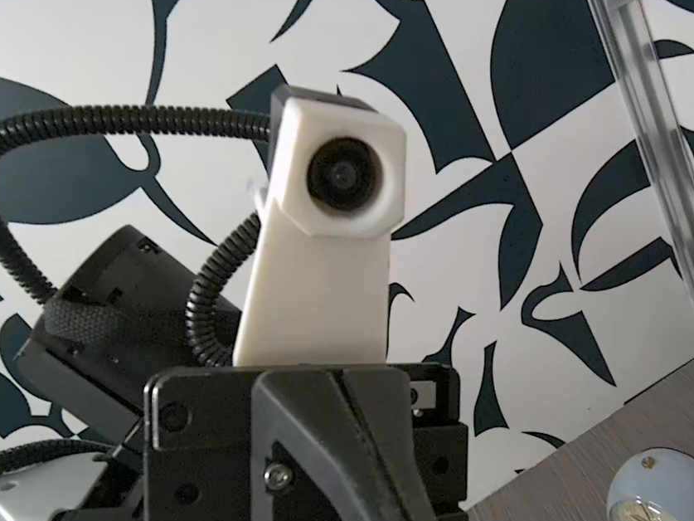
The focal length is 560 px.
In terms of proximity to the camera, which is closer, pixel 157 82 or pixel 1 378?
pixel 157 82

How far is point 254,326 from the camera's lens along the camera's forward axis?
0.180 meters

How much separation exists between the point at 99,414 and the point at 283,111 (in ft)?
0.486

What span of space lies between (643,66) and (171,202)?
0.481 meters

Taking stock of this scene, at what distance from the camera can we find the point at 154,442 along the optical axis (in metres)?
0.161

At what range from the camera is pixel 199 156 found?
584mm

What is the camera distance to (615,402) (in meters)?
0.649

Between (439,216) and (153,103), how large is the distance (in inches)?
11.02

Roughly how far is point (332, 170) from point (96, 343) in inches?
4.75

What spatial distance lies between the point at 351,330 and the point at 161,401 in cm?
5.8

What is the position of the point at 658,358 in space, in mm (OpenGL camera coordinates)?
(394, -115, -635)

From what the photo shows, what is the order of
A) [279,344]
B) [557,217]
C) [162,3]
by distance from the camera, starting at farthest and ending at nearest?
[557,217], [162,3], [279,344]

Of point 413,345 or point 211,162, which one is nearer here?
point 211,162

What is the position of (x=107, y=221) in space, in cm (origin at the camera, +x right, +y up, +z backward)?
(-21.6, 2.7, -59.5)

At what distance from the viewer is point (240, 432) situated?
16.4 centimetres

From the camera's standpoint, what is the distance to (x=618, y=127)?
0.580m

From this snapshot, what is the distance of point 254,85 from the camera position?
22.50 inches

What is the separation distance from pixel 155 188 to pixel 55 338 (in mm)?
377

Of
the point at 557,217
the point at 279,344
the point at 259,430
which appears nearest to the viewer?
the point at 259,430

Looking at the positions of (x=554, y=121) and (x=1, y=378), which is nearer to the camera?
(x=554, y=121)

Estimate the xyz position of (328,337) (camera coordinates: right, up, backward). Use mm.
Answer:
(-5, -24, -184)

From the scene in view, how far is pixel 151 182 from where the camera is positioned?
58.8cm

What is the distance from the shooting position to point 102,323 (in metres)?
0.228
